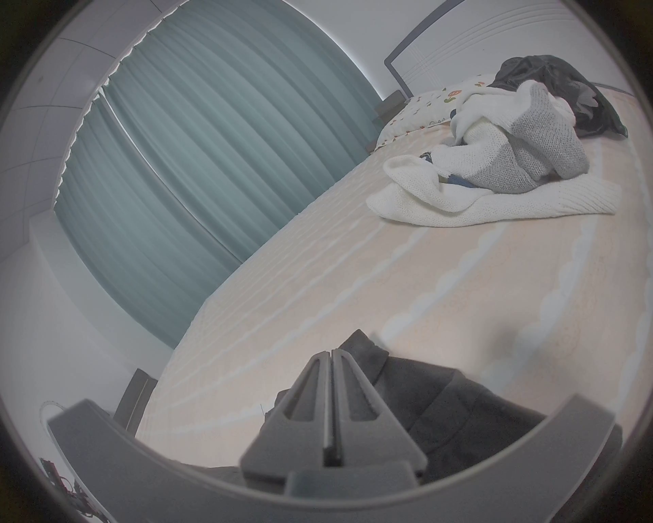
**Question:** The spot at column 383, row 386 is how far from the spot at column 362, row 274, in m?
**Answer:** Approximately 0.132m

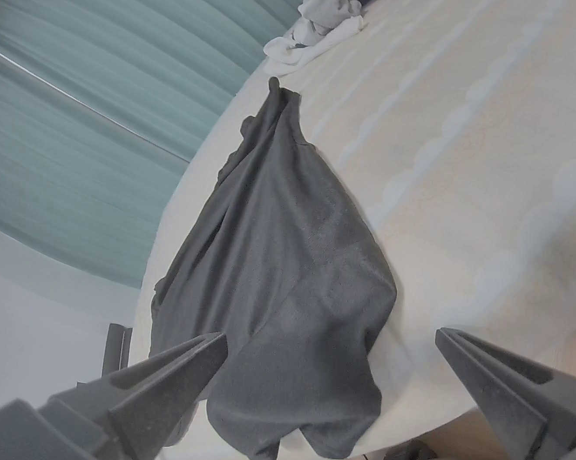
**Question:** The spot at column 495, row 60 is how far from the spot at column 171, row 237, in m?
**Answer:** Approximately 0.874m

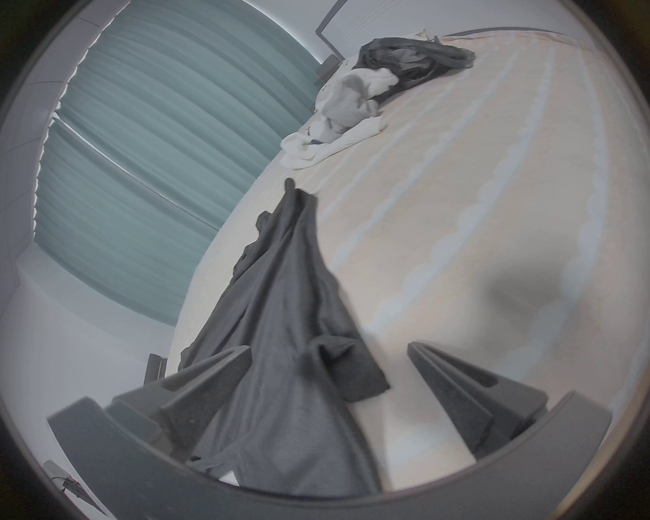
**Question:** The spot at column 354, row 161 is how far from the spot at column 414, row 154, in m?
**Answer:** Approximately 0.102m

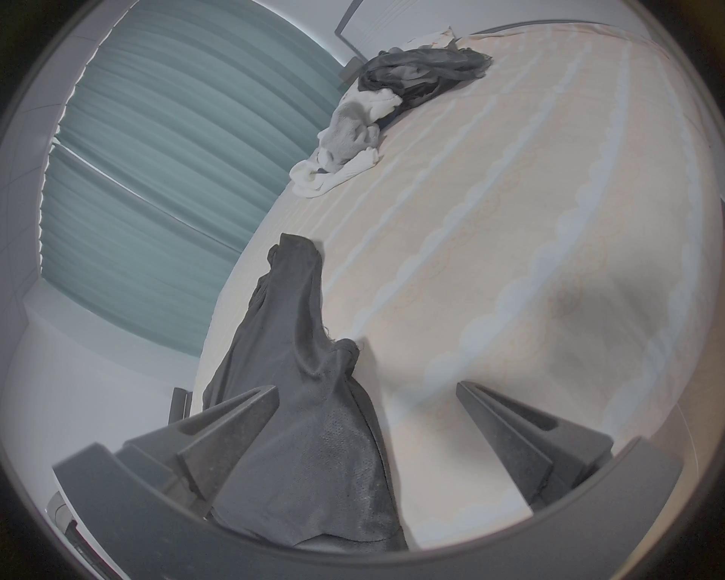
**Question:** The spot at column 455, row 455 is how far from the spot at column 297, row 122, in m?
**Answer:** Approximately 1.787m

